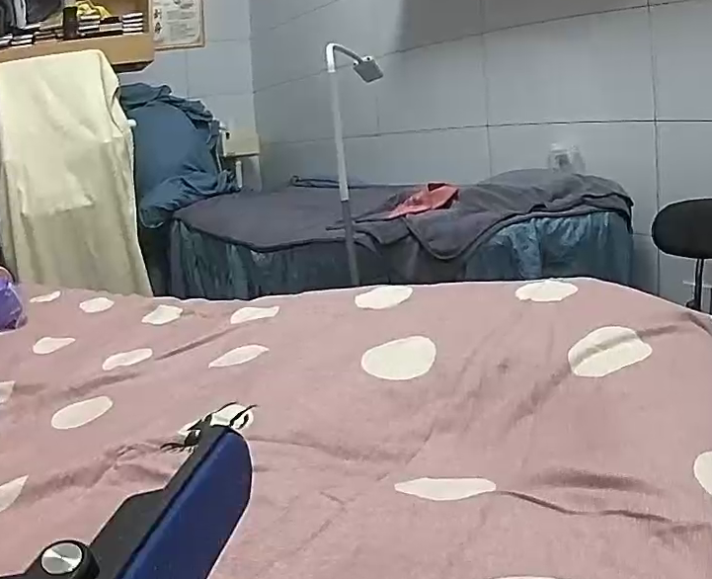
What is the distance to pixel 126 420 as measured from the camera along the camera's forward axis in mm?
539

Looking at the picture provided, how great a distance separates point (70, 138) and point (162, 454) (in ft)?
4.90

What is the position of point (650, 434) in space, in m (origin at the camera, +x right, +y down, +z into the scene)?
(0.178, 0.093, 0.338)

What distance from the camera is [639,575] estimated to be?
0.716ft

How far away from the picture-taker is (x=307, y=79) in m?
2.70

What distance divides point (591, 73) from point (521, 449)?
133.7cm

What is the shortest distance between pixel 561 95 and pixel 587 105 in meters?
0.09

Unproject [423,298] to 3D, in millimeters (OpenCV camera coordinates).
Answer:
(77, 11, 701)

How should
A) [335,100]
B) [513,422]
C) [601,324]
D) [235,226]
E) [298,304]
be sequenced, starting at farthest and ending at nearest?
1. [235,226]
2. [335,100]
3. [298,304]
4. [601,324]
5. [513,422]

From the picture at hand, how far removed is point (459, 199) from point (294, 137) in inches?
73.47

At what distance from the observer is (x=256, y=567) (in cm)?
28.2

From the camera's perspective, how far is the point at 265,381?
1.833 ft

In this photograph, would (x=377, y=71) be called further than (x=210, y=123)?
No

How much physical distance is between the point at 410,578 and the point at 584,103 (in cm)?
151.8

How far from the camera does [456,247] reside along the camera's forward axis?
3.555 feet

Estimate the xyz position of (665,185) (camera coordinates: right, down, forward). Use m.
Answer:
(0.759, -0.260, 1.353)

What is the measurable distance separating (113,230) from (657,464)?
1661mm

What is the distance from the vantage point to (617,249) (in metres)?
1.26

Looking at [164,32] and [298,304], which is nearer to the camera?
[298,304]

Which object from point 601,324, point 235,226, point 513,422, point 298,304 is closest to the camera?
point 513,422

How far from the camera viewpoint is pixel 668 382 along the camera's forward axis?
396 mm

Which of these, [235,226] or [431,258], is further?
[235,226]

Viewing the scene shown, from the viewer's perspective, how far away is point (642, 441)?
33.5cm
